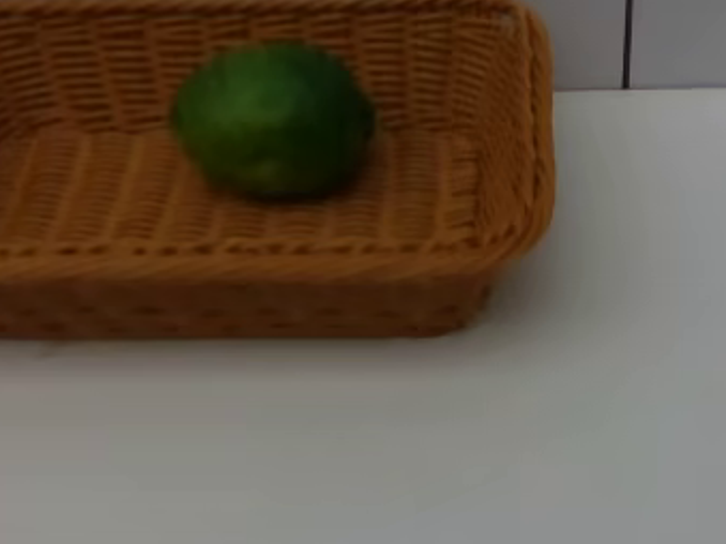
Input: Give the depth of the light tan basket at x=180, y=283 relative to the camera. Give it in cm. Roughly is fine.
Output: 50 cm
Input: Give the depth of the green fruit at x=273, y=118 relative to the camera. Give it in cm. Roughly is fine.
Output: 57 cm
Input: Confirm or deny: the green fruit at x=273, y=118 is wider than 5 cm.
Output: yes
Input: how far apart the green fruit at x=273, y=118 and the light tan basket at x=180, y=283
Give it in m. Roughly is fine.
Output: 0.11 m
